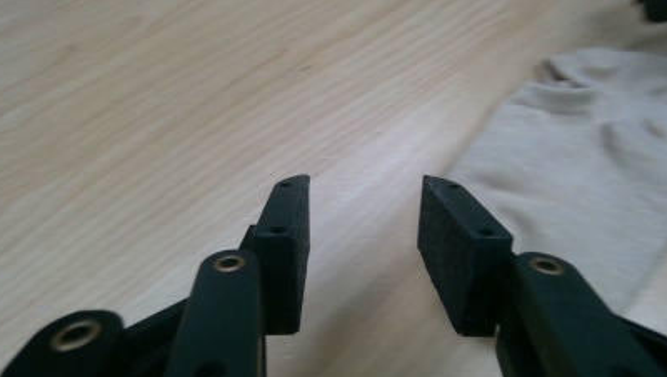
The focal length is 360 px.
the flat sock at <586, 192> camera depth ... 15.4 cm
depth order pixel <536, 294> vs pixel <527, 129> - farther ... pixel <527, 129>
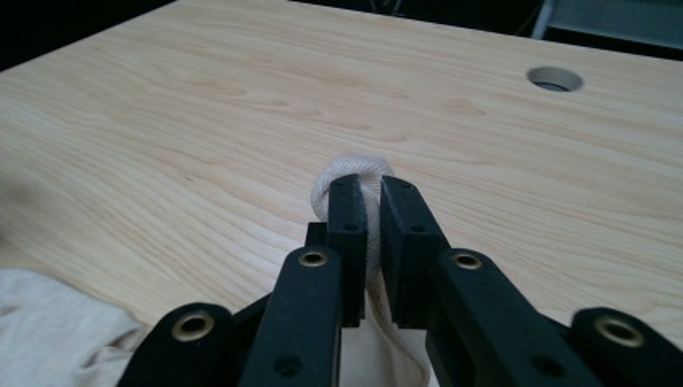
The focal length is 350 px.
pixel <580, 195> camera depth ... 22.7 cm
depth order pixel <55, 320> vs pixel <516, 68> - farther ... pixel <516, 68>
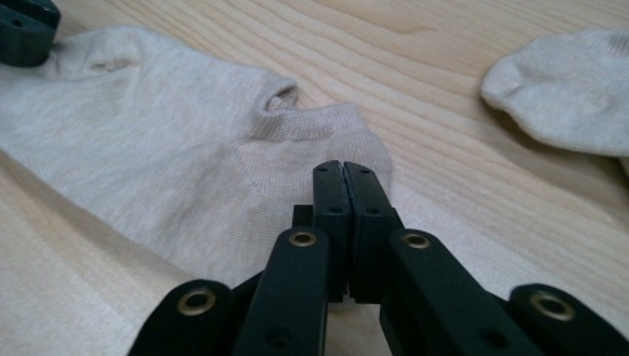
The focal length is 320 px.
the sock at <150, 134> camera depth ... 11.0 cm
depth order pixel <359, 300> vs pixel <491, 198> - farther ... pixel <491, 198>
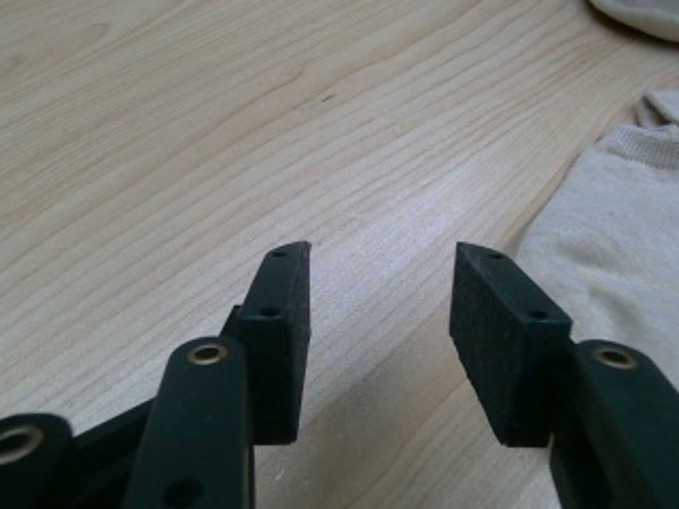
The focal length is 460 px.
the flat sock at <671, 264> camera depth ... 14.9 cm
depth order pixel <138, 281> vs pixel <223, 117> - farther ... pixel <223, 117>
